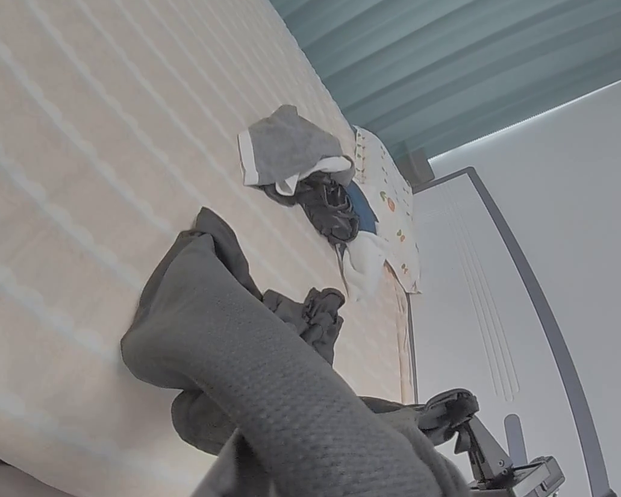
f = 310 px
Estimate the camera's range to the spot at [312, 182].
A) 2602 millimetres
B) 1271 millimetres
C) 621 millimetres
D) 303 millimetres
Answer:
C
What is the depth value of the spot at [47, 340]?
A) 196 millimetres
B) 128 millimetres
C) 301 millimetres
Answer:
A
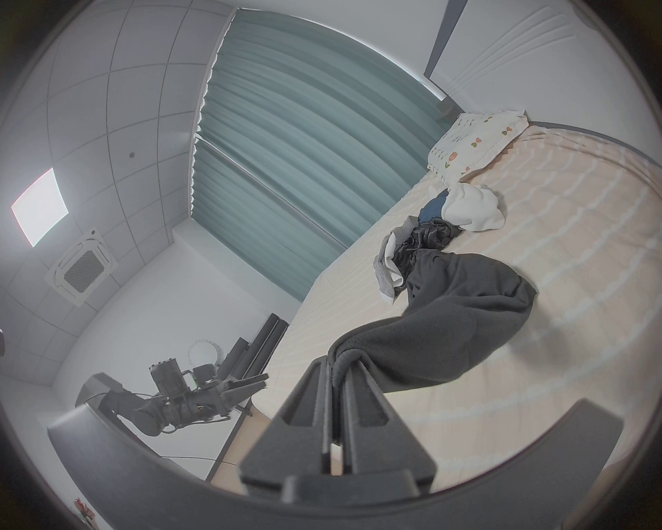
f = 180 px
Estimate the camera's range to the spot at [442, 245].
A) 484 millimetres
B) 911 millimetres
C) 3218 millimetres
D) 1712 millimetres
Answer:
A
What is the depth value of the spot at [373, 253]?
A) 1028 millimetres
B) 686 millimetres
Answer:
A
